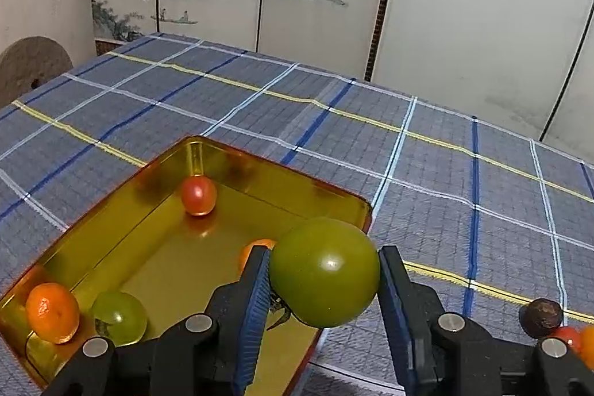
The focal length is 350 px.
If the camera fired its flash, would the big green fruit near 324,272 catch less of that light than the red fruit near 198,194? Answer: no
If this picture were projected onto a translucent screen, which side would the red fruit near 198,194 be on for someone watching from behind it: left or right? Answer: right
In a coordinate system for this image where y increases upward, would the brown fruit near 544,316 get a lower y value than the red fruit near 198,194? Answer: yes
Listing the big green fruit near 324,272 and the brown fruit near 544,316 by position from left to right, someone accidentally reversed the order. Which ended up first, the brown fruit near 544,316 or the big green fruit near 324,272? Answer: the brown fruit
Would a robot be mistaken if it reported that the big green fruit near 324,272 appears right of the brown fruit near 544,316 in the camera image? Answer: yes
